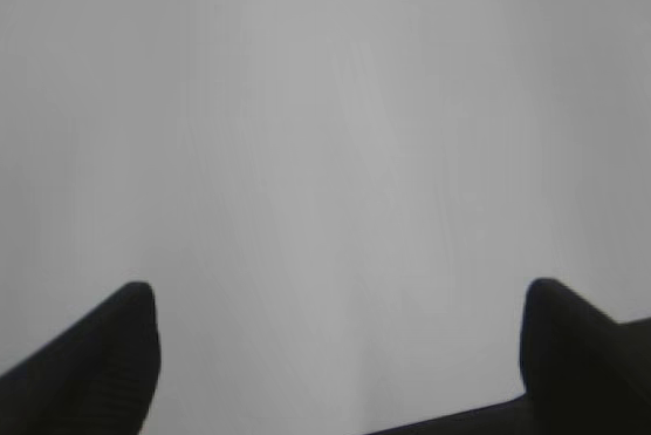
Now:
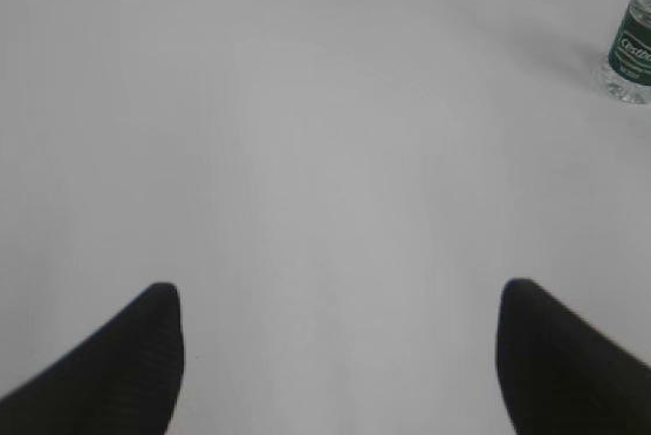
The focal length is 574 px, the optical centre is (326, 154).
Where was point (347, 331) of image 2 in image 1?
[344, 234]
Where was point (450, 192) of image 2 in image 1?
[461, 76]
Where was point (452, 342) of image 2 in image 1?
[456, 245]
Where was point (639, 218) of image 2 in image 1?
out of view
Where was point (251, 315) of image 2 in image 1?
[241, 219]
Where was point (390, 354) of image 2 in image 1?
[390, 259]
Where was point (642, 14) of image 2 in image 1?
out of view
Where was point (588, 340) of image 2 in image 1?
on the gripper
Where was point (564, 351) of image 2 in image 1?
on the gripper
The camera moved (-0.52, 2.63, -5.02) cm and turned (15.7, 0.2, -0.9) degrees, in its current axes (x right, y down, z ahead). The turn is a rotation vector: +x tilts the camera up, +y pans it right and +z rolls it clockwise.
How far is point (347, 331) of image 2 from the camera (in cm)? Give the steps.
Match in image 1: (344, 234)
Lens distortion: small
Without the rotation = (344, 234) rotated by (-15.7, -0.2, 0.9) degrees = (341, 405)
Shift in y = 405 - 331 = 74 px
Pixels from centre = 405 - 154 = 251 px
Depth = (focal length * move down - pixels from centre * move ahead) / shift = (574 * 2.63 - 251 * (-5.02)) / 74 = (1509.62 - (-1260.02)) / 74 = 2769.64 / 74 = 37.4 cm
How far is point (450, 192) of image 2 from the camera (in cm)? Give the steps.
Match in image 1: (461, 76)
Lens distortion: small
Without the rotation = (461, 76) rotated by (-15.7, -0.2, 0.9) degrees = (459, 236)
Shift in y = 236 - 192 = 44 px
Pixels from centre = 236 - 154 = 82 px
Depth = (focal length * move down - pixels from centre * move ahead) / shift = (574 * 2.63 - 82 * (-5.02)) / 44 = (1509.62 - (-411.64)) / 44 = 1921.26 / 44 = 43.7 cm
